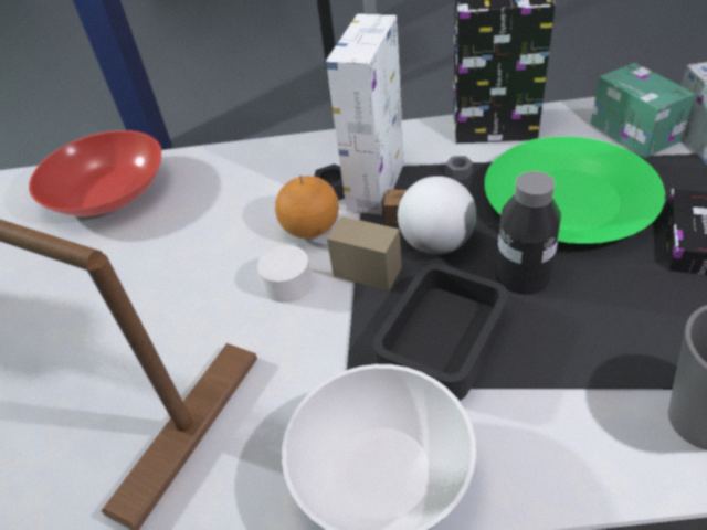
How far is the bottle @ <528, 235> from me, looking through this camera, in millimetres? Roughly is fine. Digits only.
507
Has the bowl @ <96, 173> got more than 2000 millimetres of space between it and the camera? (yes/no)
no
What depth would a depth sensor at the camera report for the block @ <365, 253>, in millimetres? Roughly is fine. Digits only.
552
